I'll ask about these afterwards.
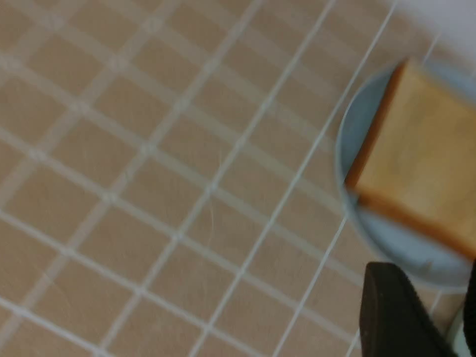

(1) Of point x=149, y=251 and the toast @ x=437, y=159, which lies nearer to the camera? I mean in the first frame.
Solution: Point x=149, y=251, I think.
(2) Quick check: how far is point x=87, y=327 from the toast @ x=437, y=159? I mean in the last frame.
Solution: Just about 286 millimetres.
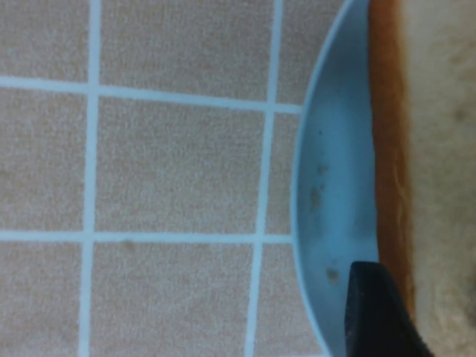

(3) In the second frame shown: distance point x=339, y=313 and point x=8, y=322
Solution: ~96 millimetres
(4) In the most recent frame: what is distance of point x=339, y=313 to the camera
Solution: 139 millimetres or so.
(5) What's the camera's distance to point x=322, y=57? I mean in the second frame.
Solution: That's 131 millimetres.
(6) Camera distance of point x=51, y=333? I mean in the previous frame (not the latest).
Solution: Approximately 258 millimetres.
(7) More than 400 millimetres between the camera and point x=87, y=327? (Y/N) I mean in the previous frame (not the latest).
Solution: N
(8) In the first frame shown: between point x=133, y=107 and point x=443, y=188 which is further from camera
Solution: Point x=443, y=188 is further.
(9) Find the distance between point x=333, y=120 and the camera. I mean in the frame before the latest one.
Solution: The camera is 356 millimetres from point x=333, y=120.
